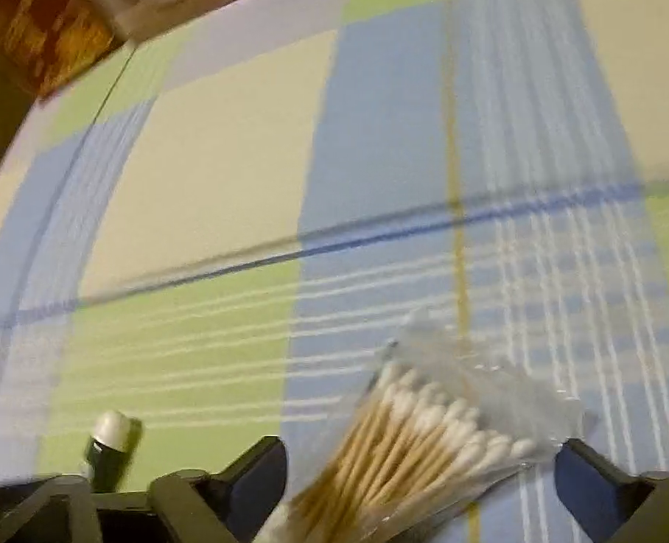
* **depth at the spot at 336,253:** 9.2 in
* **the spot at 563,66 depth estimate:** 9.4 in
* **more distant: the spot at 452,443 or the spot at 388,46:** the spot at 388,46
* **sensor-to-spot at 295,262 distance:** 9.4 in
* **measured depth of the spot at 306,19:** 14.0 in
* **3D dist the spot at 306,19 to the spot at 388,46:** 3.5 in
